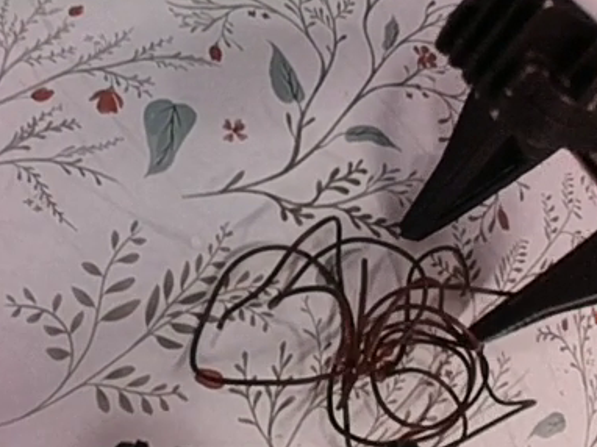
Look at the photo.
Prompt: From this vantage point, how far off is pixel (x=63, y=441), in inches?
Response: It's 5.3 inches away.

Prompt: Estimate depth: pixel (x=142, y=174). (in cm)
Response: Close to 17.9 centimeters.

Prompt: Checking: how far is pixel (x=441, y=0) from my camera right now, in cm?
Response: 29.8 centimeters or so.

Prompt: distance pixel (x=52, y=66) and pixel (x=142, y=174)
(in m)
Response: approx 0.056 meters

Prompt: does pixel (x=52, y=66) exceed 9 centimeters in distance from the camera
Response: yes

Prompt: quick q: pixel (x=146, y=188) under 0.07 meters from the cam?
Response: no

